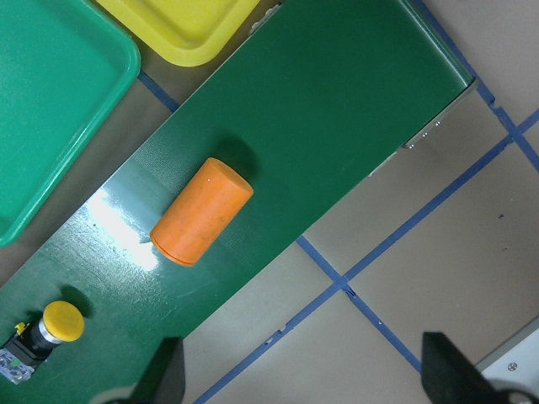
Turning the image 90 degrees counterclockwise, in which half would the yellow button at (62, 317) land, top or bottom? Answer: bottom
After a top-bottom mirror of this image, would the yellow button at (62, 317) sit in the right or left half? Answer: left
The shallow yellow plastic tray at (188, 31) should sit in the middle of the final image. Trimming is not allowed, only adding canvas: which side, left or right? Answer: left
